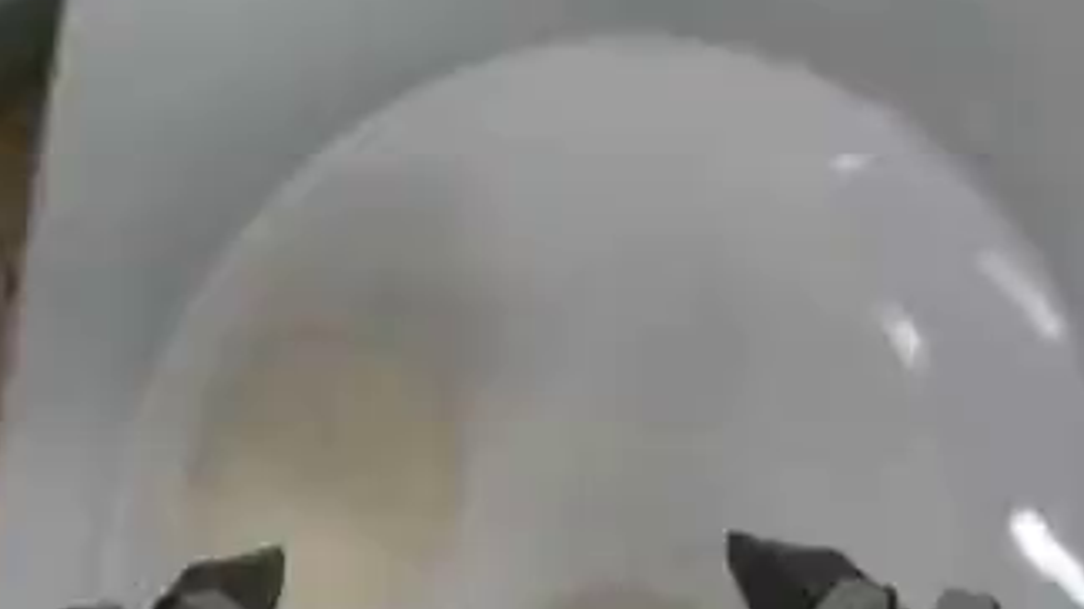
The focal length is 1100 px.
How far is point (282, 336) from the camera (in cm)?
31.4
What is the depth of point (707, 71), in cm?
32.4
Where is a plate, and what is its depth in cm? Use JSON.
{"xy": [623, 346], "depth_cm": 34.1}
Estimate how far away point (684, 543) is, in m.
0.346
